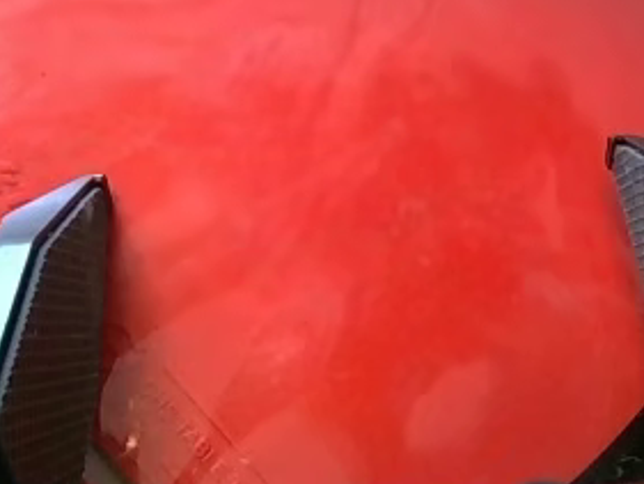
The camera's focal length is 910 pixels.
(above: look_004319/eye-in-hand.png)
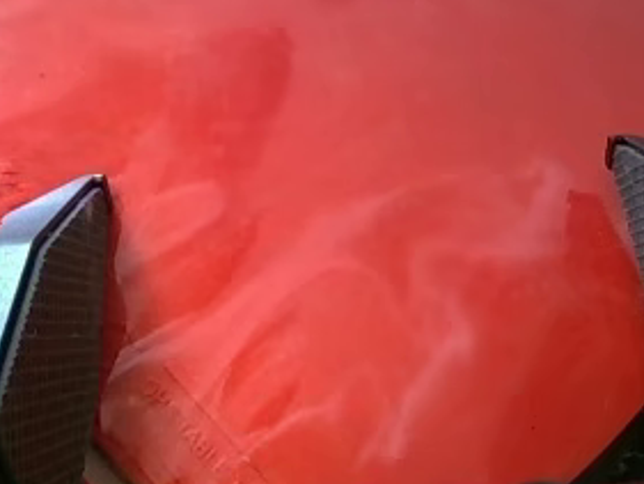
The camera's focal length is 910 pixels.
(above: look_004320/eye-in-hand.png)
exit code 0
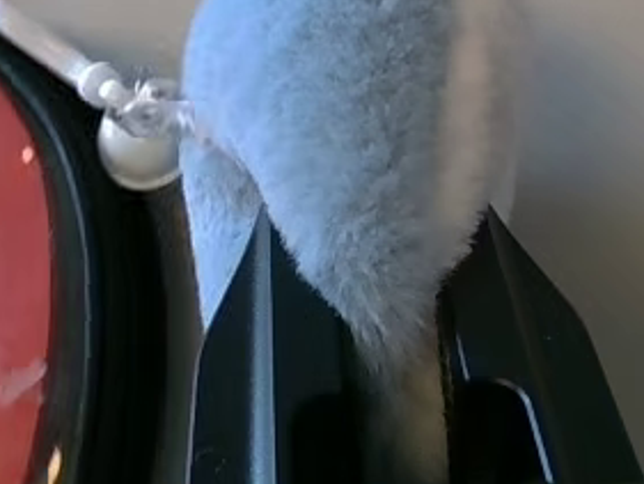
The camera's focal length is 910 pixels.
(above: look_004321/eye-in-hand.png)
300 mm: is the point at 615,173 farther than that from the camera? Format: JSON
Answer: {"answer": false}
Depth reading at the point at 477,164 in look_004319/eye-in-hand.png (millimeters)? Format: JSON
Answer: {"answer_mm": 133}
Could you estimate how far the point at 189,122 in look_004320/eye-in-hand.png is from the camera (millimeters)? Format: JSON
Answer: {"answer_mm": 134}
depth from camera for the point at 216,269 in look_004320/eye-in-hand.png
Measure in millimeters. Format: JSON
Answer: {"answer_mm": 128}
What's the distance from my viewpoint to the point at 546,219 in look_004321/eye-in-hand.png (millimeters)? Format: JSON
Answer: {"answer_mm": 185}
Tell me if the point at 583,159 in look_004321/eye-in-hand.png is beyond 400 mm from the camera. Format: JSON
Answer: {"answer": false}
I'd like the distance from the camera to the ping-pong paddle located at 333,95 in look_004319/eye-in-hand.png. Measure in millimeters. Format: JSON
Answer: {"answer_mm": 134}
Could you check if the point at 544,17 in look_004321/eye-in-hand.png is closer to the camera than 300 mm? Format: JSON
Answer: {"answer": true}
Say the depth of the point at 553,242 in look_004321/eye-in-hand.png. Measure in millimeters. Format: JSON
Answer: {"answer_mm": 184}
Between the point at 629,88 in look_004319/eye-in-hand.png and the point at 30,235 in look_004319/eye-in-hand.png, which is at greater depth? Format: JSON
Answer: {"answer": "point at 629,88 in look_004319/eye-in-hand.png"}
